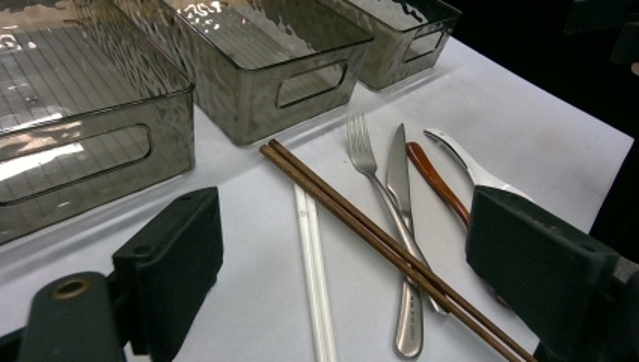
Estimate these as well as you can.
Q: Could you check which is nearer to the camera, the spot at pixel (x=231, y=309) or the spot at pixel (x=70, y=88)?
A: the spot at pixel (x=231, y=309)
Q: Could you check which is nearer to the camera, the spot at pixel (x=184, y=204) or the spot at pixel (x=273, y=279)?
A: the spot at pixel (x=184, y=204)
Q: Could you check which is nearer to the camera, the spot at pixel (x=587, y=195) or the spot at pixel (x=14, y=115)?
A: the spot at pixel (x=14, y=115)
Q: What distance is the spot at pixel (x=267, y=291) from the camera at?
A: 21.1 centimetres
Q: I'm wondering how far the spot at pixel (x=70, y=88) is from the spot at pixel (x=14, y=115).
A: 4.8 centimetres
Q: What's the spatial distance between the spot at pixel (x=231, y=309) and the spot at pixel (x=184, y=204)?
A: 13.8 centimetres
